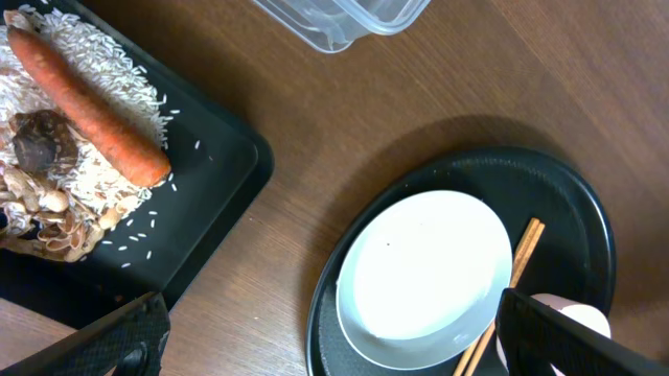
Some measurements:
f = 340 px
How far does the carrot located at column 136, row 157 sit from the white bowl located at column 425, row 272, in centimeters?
27.5 cm
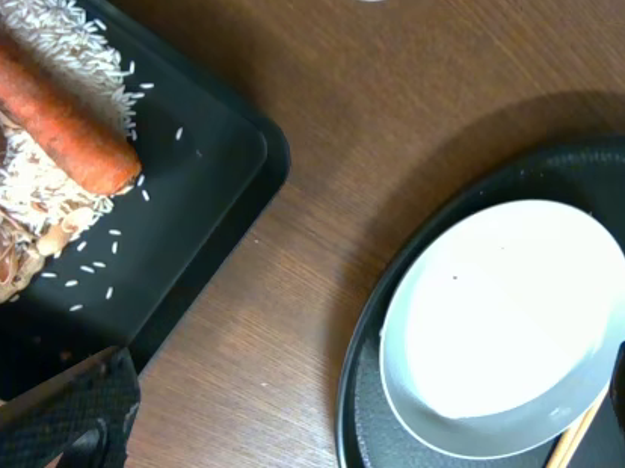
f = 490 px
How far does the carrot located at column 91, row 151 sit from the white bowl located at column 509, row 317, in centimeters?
27.5 cm
